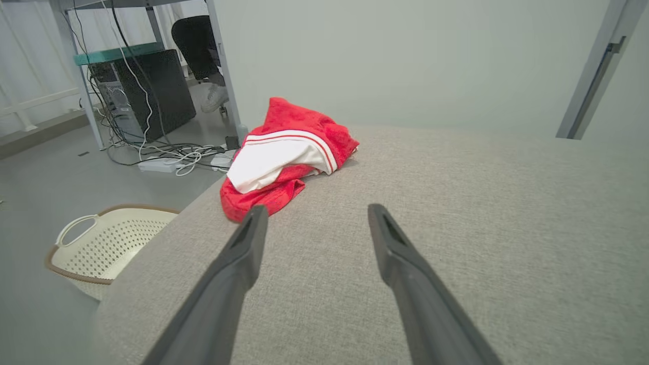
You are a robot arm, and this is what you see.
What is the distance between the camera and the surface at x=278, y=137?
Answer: Approx. 32.4 centimetres.
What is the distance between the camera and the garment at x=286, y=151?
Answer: Approx. 30.4 centimetres.
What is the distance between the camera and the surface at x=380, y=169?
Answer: Approx. 32.9 centimetres.
